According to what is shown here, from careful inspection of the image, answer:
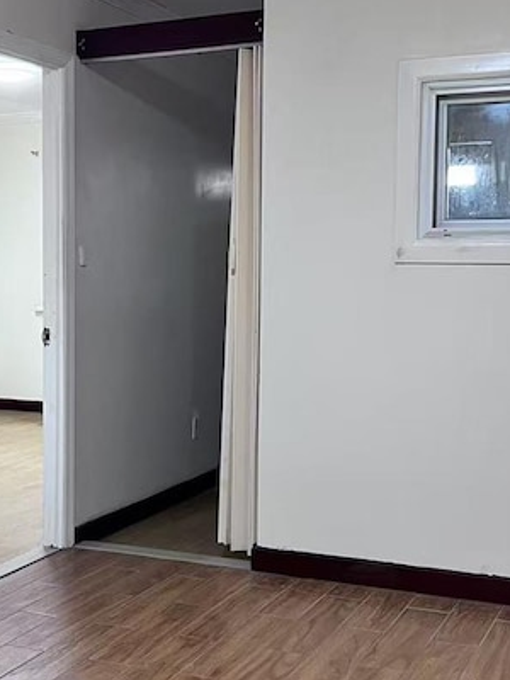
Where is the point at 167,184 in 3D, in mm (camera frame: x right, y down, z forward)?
(-464, -821, 5626)

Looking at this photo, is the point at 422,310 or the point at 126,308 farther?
the point at 126,308

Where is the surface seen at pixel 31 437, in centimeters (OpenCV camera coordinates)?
(-172, 75, 815)

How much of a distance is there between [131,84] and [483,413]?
7.89 feet

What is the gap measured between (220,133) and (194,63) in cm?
53

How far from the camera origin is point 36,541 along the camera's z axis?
4.98 m

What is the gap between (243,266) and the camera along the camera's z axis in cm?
461

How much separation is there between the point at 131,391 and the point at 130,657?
79.5 inches

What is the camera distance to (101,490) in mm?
5077

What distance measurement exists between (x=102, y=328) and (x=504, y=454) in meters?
1.98

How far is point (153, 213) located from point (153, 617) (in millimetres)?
2322

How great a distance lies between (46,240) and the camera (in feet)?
15.4

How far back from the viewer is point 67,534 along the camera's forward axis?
4812 mm

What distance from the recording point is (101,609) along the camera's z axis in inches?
156

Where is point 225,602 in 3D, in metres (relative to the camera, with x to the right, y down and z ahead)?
(-0.11, 0.99, 4.07)

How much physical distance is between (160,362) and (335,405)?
61.3 inches

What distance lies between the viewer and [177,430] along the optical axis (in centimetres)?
583

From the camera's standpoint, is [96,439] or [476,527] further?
[96,439]

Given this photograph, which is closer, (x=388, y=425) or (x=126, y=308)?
(x=388, y=425)

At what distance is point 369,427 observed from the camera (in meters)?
4.27

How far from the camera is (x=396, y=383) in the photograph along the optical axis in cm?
422
